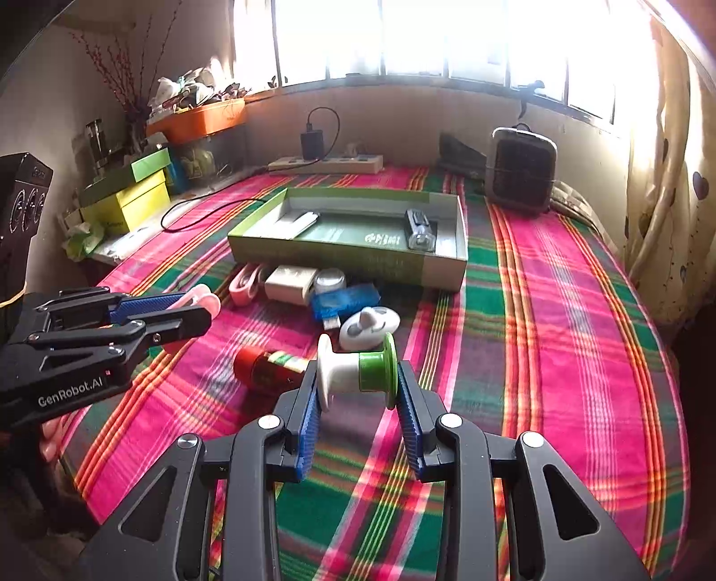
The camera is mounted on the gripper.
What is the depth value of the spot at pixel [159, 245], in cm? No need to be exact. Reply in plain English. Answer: Seen from the camera, the spot at pixel [159, 245] lies at a depth of 36 cm.
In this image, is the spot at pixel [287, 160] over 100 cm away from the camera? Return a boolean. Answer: false
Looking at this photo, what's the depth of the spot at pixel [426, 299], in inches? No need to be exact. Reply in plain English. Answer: In camera coordinates, the spot at pixel [426, 299] has a depth of 9 in.
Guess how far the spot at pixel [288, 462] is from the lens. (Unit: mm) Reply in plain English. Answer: The spot at pixel [288, 462] has a depth from the camera of 66 mm.
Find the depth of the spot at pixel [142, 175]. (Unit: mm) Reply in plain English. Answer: Measured from the camera, the spot at pixel [142, 175] is 400 mm away.
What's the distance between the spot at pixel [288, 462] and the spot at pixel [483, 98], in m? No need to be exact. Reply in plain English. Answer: The spot at pixel [483, 98] lies at a distance from the spot at pixel [288, 462] of about 0.65 m.
